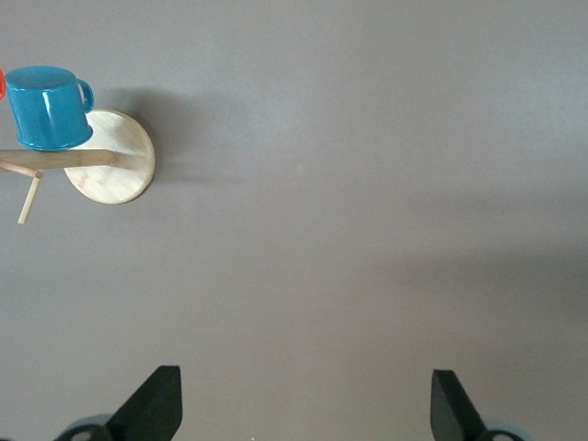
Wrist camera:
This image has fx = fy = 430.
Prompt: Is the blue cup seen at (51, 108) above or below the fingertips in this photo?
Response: Above

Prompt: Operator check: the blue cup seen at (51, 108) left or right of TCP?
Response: Left

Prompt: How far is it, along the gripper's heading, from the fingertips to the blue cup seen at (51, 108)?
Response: 29.5 cm

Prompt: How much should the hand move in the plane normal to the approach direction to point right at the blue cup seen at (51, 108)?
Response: Left: 28.8 cm, up: 16.9 cm

